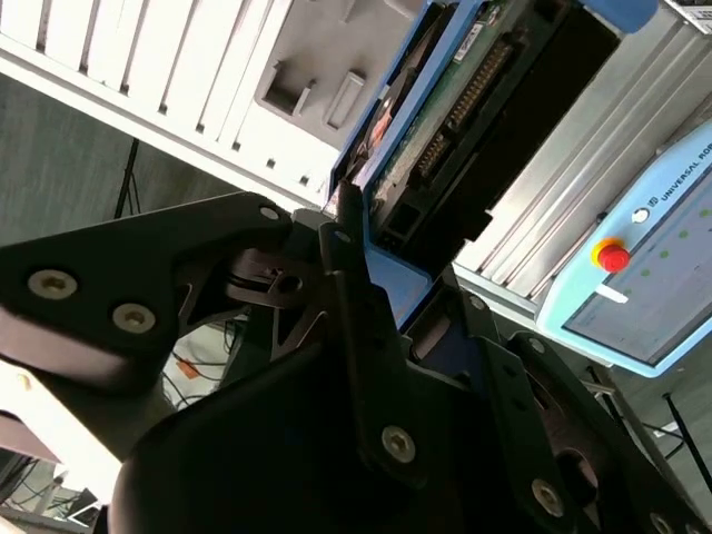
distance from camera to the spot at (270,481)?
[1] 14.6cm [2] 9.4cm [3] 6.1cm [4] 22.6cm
3
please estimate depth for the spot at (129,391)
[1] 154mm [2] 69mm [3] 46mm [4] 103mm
2
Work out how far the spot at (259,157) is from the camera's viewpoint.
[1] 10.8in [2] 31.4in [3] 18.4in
3
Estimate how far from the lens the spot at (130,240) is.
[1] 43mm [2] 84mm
2
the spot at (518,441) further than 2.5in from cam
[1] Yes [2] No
1
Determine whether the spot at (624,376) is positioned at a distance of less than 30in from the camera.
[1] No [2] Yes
1
